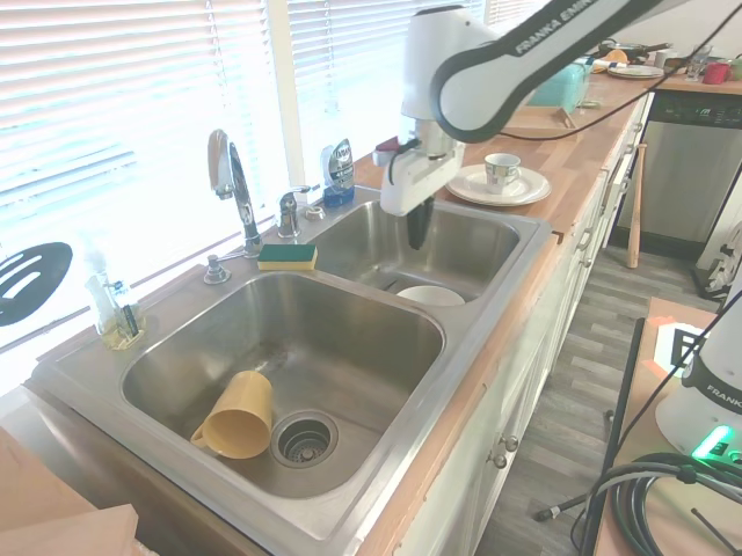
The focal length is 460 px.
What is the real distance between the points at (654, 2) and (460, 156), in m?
0.356
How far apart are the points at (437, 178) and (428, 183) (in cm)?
3.1
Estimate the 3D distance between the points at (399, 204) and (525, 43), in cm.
25.2
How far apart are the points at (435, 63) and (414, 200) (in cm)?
18.5
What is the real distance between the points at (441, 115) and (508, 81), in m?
0.081
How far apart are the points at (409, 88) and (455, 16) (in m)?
0.100
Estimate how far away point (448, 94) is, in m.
0.508
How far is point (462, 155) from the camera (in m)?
0.757
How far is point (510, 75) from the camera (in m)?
0.479
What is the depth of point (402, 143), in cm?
66.3
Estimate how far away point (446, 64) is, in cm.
51.0
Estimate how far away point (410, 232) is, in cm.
75.5
